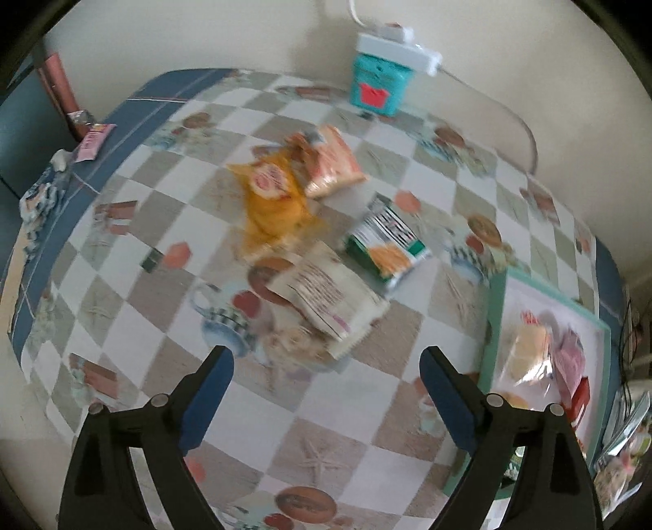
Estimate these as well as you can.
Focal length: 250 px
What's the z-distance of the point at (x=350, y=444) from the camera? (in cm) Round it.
17
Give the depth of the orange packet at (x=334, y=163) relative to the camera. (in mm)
217
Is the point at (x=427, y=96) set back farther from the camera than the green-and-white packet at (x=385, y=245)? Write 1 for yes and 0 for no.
1
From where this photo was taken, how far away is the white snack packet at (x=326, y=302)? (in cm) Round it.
19
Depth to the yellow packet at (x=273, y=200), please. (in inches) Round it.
7
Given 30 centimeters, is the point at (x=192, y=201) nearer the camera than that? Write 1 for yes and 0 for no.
1
